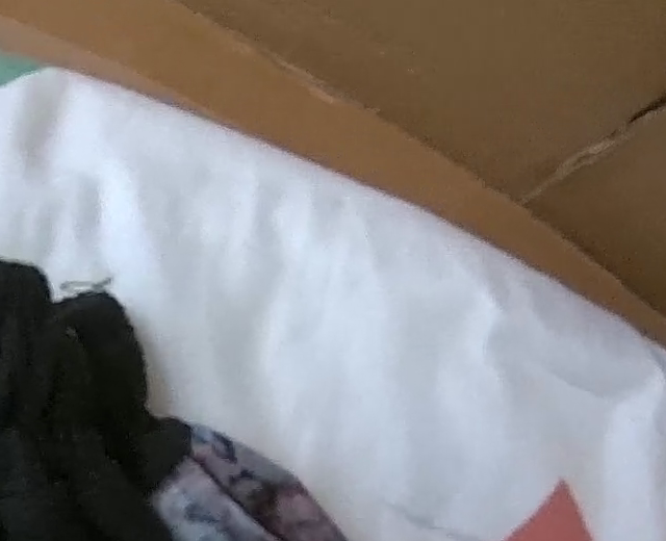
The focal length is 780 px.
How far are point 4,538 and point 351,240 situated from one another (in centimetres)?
11.8

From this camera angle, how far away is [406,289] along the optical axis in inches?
8.14

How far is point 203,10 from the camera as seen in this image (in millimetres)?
235

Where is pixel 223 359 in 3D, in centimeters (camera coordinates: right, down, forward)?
(-2.7, 2.2, 18.6)

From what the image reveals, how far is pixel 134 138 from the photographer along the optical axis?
197 millimetres

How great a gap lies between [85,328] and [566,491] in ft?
0.444

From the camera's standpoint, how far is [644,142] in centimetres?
20.4

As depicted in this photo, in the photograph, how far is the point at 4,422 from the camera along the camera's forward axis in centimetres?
13.4

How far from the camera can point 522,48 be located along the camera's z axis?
7.90 inches

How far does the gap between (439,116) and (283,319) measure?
0.088 m

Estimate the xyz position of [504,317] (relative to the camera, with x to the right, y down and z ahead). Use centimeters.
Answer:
(4.8, 1.1, 21.3)

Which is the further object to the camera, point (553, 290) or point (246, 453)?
point (553, 290)

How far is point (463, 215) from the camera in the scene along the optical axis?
0.797 ft

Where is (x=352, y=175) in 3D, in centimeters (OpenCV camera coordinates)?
(0.6, -2.9, 23.2)

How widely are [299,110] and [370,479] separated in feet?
0.367

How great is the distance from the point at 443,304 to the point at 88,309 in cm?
9.3

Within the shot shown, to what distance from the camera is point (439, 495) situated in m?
0.194

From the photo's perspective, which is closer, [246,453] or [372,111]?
[246,453]

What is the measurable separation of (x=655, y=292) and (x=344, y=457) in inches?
5.31

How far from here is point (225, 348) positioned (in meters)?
0.187
